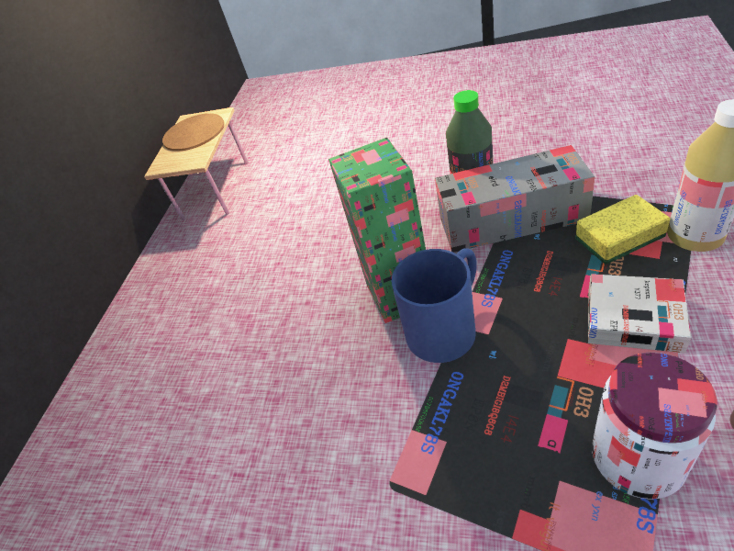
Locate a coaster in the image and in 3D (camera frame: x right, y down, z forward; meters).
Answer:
(193, 132), at (-0.279, -0.229, 0.850)

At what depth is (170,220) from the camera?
0.879 meters

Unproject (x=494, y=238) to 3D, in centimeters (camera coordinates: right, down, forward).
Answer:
(16.4, -4.8, 68.3)

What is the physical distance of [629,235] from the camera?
2.004 ft

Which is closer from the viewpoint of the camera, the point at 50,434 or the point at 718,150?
the point at 718,150

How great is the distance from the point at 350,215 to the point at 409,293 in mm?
115

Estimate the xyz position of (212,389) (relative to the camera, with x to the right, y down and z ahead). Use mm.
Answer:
(-181, 134, 621)

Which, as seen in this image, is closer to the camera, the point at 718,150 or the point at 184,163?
the point at 718,150

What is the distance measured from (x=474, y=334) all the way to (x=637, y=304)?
0.169 meters

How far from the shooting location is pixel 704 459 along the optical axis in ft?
1.507

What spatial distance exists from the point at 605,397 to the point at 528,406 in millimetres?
118

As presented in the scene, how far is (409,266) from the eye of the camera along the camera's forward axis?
1.881 ft

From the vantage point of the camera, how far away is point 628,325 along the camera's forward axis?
53.4cm

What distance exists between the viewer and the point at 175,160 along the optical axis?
808 mm

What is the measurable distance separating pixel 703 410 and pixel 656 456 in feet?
0.155

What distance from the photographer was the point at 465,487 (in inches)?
19.06

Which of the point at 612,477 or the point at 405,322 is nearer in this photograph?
the point at 612,477

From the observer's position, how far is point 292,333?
655 millimetres
